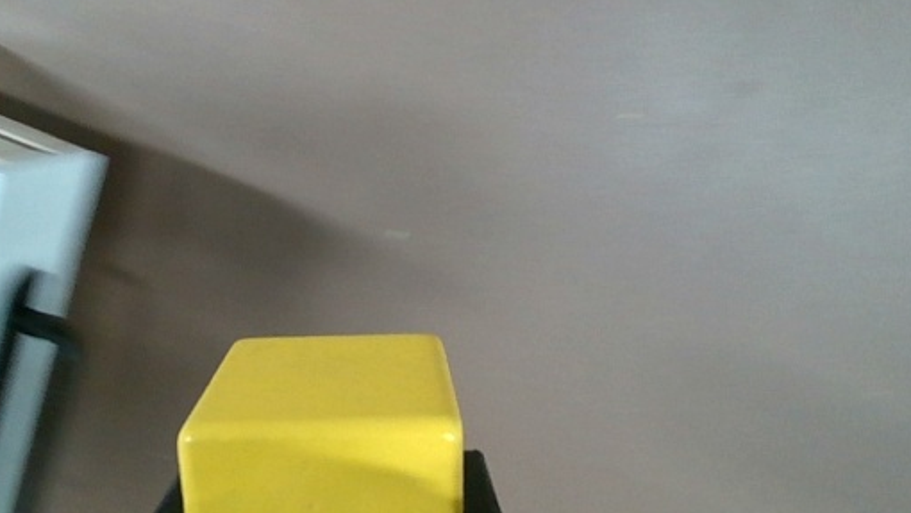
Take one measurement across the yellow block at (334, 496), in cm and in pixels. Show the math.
Actual span: about 4.9 cm
Edge pixels: (184, 496), (461, 496)
Span in pixels = 461 - 184 = 277 px
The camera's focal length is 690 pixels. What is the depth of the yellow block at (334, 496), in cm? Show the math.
Distance from the camera = focal length * actual span / span in pixels = 690 * 4.9 / 277 = 12.2 cm
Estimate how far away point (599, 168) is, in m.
0.411
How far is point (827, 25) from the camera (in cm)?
37.6
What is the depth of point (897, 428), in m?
0.405
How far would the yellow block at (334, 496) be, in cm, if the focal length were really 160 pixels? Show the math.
Distance from the camera = focal length * actual span / span in pixels = 160 * 4.9 / 277 = 2.8 cm
